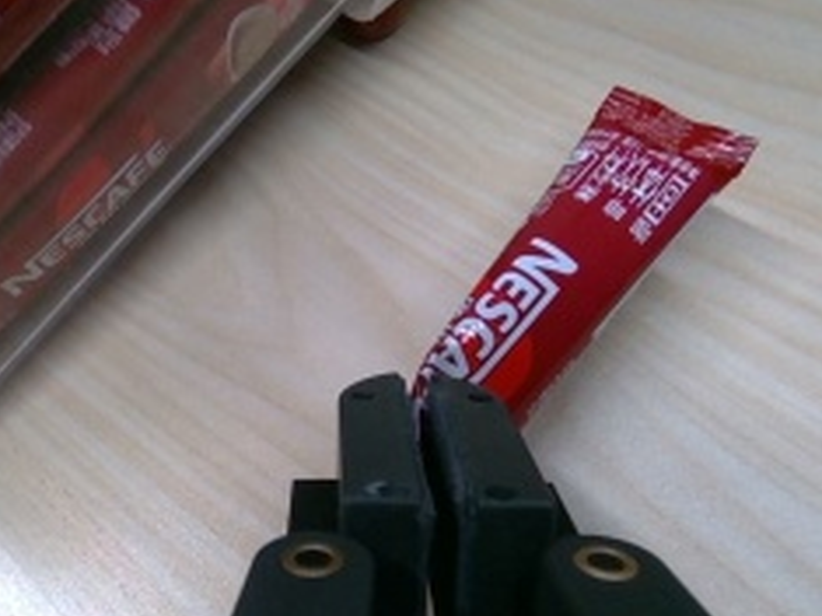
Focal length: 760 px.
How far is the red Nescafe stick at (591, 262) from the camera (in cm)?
11.1
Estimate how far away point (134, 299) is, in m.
0.155
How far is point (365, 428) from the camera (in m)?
0.090
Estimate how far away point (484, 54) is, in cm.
17.7
